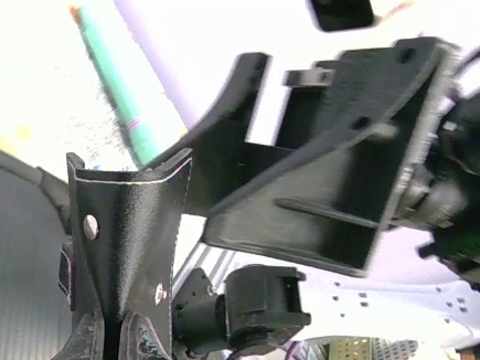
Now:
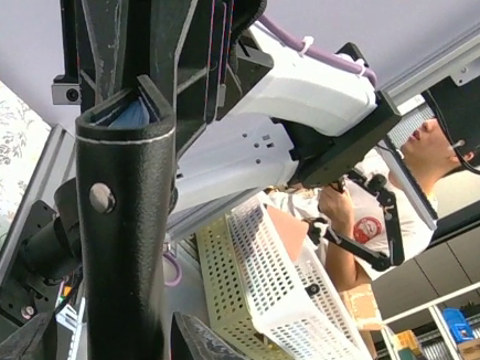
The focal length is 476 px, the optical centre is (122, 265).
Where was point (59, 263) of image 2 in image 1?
[206, 339]
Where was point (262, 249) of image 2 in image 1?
out of view
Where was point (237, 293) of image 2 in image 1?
out of view
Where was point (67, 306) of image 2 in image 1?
out of view
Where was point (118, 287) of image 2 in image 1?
moved
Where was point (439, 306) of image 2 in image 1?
out of view
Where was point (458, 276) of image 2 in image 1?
out of view
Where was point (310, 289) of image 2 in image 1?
out of view
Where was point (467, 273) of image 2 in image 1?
out of view
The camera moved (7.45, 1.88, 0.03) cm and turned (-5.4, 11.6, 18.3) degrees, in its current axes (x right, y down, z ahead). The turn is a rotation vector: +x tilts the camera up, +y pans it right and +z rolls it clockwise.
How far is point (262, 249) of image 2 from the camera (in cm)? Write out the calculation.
In image 1: out of view, so can't triangulate
Estimated depth ≈ 83.6 cm
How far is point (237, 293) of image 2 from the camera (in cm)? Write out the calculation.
In image 1: out of view, so can't triangulate
Estimated depth ≈ 84.2 cm
